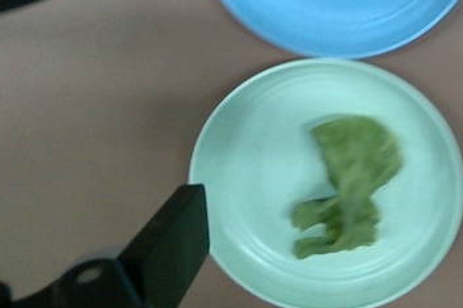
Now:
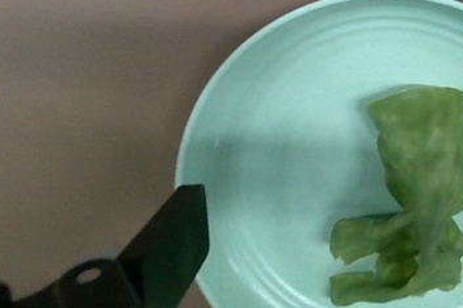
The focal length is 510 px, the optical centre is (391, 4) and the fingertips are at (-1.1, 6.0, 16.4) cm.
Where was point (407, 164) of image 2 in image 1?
[334, 167]
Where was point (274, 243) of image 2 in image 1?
[256, 220]
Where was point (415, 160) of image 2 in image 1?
[339, 164]
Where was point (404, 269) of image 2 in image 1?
[338, 233]
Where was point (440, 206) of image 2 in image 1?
[354, 192]
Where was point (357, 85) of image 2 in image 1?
[305, 116]
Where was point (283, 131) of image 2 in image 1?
[257, 148]
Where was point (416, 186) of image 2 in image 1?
[340, 180]
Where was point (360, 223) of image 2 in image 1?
[308, 204]
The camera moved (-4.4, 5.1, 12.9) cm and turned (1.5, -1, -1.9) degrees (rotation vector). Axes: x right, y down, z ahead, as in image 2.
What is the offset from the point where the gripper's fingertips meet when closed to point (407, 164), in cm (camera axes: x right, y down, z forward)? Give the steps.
Match in image 1: (334, 167)
Lens distortion: small
Without the rotation = (334, 167) rotated by (-1.5, 1, 1.9) degrees = (337, 180)
Disparity in x = 337 - 407 = -70 px
Pixels from centre = 337 - 391 = -54 px
Depth = (focal length × move right - pixels from centre × move ahead) / disparity = (510 × (-4.4) - (-54) × 12.9) / (-70) = (-2244 - (-696.6)) / (-70) = -1547.4 / (-70) = 22.1 cm
Right of the camera = (x - centre x) × depth / focal length = (407 - 391) × 22.1 / 510 = 0.7 cm
Down from the camera = (y - centre y) × depth / focal length = (164 - 4) × 22.1 / 510 = 6.9 cm
From the fingertips = (right, down, depth) - fingertips = (0.7, 6.9, 22.1) - (-1.1, 6.0, 16.4) = (1.8, 0.9, 5.7) cm
Between the fingers? no
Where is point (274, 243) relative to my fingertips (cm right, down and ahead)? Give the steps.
Match in image 1: (256, 220)
Lens distortion: small, but the shift is too small to rely on once the turn is undone
Depth by eye ≈ 25.4 cm
Right of the camera = (x - centre x) × depth / focal length = (274 - 391) × 25.4 / 510 = -5.8 cm
Down from the camera = (y - centre y) × depth / focal length = (243 - 4) × 25.4 / 510 = 11.9 cm
From the fingertips = (right, down, depth) - fingertips = (-5.8, 11.9, 25.4) - (-1.1, 6.0, 16.4) = (-4.7, 5.9, 9.0) cm
Between the fingers? no
